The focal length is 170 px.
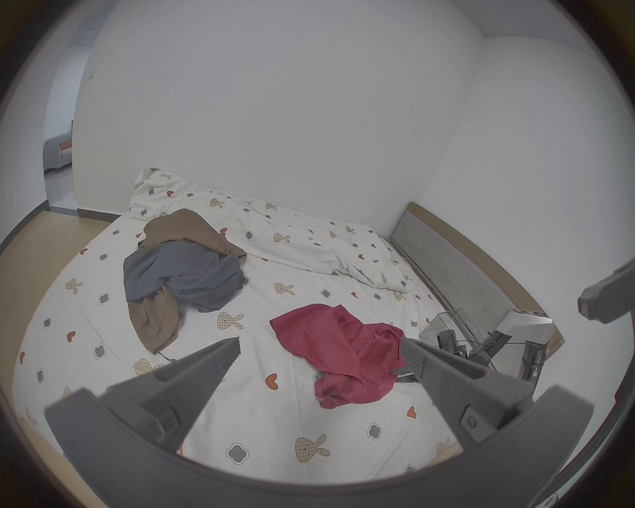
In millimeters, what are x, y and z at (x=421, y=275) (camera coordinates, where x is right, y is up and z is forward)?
(791, -155, 1179)

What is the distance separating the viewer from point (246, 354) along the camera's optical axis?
404mm

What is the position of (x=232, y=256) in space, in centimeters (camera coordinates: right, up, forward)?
(-28.0, -0.5, 52.8)

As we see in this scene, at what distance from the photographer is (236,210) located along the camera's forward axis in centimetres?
85.6

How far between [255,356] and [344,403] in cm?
26.8

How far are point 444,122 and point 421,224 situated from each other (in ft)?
3.043

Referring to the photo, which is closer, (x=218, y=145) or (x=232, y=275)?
(x=232, y=275)

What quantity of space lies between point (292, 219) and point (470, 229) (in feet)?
4.157

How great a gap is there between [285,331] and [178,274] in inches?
13.40

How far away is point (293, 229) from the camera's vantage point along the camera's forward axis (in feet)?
3.236

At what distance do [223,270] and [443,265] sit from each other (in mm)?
1286

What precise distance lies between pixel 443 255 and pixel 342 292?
84.0cm

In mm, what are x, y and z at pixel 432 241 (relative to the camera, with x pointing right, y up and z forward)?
(865, 101, 1136)

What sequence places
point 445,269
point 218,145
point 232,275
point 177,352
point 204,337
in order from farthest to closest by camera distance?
point 445,269 → point 218,145 → point 232,275 → point 204,337 → point 177,352

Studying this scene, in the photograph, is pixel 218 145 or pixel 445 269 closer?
pixel 218 145

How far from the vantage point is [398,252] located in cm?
142.7

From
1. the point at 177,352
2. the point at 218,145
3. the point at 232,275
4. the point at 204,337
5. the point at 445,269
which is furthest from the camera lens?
the point at 445,269

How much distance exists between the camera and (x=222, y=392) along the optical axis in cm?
30.0

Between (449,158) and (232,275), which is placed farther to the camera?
(449,158)

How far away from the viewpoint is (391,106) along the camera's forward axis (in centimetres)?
89.6

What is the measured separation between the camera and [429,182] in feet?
4.310

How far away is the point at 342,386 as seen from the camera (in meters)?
0.349

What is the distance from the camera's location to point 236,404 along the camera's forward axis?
0.291 m
